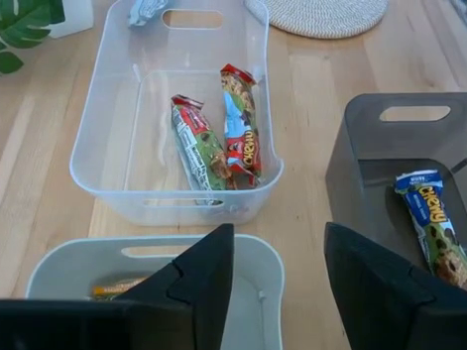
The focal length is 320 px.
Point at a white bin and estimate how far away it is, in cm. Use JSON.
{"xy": [161, 60], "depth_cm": 36.1}
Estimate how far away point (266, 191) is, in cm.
21.3
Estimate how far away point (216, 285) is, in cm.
7.6
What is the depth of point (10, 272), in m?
0.249
